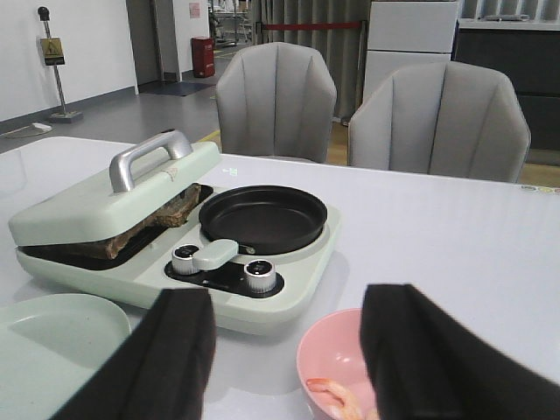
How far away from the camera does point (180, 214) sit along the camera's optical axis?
0.555 metres

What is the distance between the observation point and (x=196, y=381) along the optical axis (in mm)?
84

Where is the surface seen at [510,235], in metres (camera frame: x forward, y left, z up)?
(0.655, -0.351, -0.054)

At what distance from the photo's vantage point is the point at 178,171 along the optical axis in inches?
20.84

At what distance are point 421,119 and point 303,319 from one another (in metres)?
0.973

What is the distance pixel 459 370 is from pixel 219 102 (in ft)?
5.683

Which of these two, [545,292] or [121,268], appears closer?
[121,268]

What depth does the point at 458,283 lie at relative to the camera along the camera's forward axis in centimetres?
54.6

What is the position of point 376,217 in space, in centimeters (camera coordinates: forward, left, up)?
(70.8, -16.2, -2.9)

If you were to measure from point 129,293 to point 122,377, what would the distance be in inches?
16.31

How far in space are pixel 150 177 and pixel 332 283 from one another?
0.256m

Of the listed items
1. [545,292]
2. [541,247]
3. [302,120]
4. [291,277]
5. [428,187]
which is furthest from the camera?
[302,120]

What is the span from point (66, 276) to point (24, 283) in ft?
0.341

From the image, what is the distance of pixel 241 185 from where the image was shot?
828 mm

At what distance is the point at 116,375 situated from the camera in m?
0.071

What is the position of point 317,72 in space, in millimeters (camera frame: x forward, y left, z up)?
(1710, -156, 506)

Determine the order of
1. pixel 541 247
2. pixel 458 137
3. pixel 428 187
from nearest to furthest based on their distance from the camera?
pixel 541 247, pixel 428 187, pixel 458 137

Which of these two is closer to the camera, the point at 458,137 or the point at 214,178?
the point at 214,178

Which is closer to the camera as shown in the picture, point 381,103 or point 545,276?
point 545,276

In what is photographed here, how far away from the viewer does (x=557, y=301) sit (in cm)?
51.4

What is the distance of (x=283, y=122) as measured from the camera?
1829 mm

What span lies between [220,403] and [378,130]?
3.399ft

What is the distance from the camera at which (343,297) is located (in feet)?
1.692
